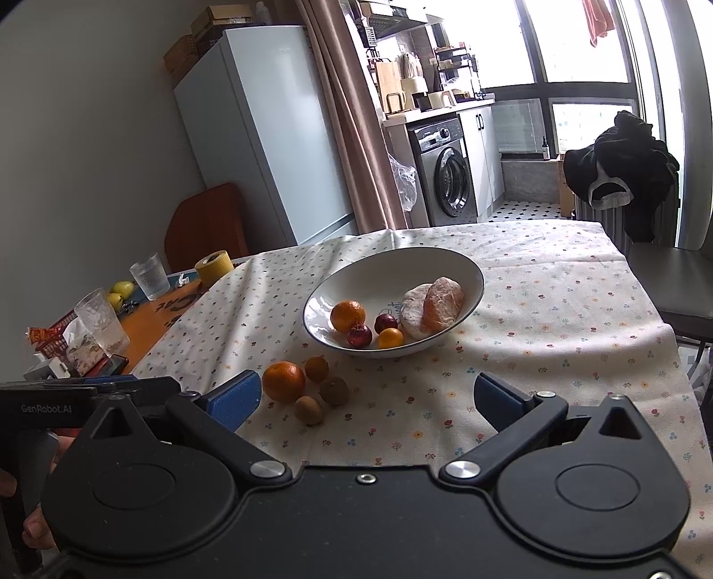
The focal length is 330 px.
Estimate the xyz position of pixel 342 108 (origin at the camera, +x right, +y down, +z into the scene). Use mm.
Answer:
(-95, -746, 1187)

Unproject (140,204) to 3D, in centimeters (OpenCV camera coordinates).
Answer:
(-97.2, -38.4, 115.6)

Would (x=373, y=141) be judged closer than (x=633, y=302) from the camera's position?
No

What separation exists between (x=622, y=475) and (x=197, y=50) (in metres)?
1.539

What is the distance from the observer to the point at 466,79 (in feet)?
7.386

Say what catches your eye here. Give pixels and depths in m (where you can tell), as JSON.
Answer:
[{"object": "grey wall", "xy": [88, 133]}, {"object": "cluttered counter", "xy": [441, 107], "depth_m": 1.799}, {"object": "pale fridge", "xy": [264, 133], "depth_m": 1.001}, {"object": "washer", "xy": [446, 168], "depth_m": 1.837}]

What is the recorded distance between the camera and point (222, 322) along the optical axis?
1.639 feet

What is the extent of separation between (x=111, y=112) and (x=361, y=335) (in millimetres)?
1483

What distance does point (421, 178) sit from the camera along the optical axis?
170.0 cm

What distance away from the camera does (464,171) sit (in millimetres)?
2003

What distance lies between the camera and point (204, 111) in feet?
3.536

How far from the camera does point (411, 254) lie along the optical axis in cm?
44.2

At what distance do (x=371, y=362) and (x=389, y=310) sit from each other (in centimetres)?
8.5

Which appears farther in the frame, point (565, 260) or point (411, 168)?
point (411, 168)

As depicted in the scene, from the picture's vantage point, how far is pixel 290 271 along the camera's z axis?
59.6cm

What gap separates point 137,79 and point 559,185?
265.8 centimetres

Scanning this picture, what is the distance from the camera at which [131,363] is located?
46.4 centimetres

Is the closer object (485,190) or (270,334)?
(270,334)
